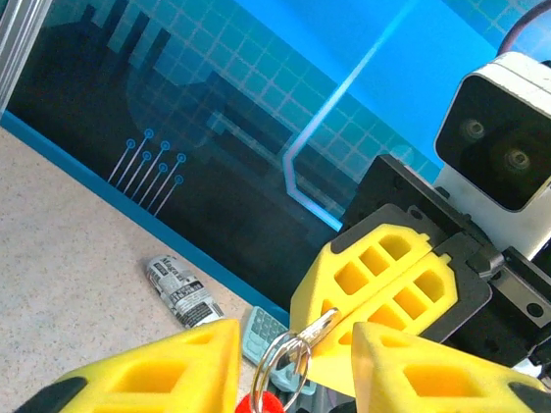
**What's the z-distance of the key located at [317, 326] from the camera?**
Approximately 4.8 in.

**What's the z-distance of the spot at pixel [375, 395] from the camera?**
Approximately 2.5 in.

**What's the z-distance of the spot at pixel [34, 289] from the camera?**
Approximately 19.1 in.

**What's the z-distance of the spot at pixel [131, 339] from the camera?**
Approximately 20.3 in.

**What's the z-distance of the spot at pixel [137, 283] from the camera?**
Approximately 23.4 in.

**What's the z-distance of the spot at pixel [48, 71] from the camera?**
Approximately 27.5 in.

